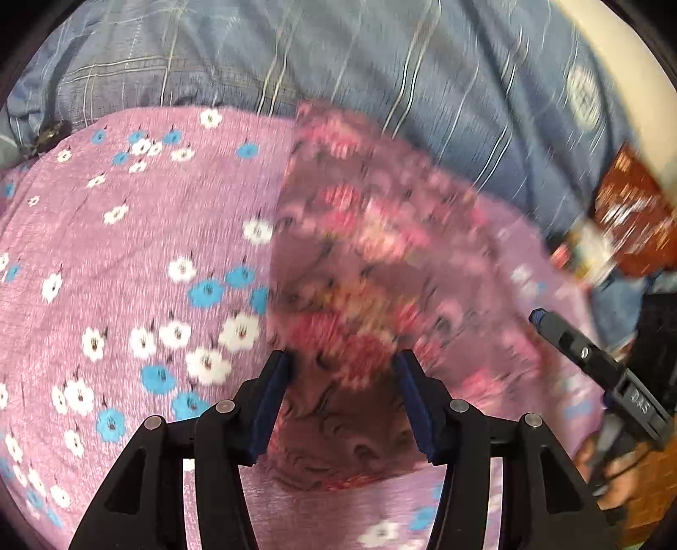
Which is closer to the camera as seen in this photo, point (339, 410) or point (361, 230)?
point (339, 410)

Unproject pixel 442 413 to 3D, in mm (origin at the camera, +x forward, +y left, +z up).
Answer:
(71, -34, -42)

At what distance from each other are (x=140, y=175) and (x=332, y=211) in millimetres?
161

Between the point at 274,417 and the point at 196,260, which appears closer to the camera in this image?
the point at 274,417

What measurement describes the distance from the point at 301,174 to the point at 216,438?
164 mm

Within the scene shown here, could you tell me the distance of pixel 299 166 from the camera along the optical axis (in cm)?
17.3

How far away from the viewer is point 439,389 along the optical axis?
83mm

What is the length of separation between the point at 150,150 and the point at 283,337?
0.665ft

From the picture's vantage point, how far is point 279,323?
122 millimetres

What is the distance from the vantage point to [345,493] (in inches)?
4.08

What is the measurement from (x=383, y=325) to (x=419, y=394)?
2.18 inches

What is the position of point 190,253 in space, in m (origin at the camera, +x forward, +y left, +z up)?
(0.145, 0.093, 0.018)

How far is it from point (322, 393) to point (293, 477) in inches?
1.83

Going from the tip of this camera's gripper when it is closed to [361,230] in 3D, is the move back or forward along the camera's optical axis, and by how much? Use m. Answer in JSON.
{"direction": "forward", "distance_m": 0.030}

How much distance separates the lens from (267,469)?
0.099 meters

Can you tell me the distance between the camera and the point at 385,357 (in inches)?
5.06

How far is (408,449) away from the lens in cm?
11.5

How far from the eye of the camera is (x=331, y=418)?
11.2 cm

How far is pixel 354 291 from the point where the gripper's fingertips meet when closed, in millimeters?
32

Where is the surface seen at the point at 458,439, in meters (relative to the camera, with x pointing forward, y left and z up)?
(0.059, -0.035, -0.045)

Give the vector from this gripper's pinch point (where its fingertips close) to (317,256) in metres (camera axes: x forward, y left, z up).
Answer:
(0.011, 0.010, 0.049)

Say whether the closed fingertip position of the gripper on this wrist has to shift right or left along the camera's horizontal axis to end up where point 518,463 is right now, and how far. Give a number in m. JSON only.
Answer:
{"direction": "right", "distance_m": 0.053}

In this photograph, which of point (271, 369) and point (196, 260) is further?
point (196, 260)

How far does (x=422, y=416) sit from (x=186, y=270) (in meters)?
0.145

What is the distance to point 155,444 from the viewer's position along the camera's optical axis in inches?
1.97
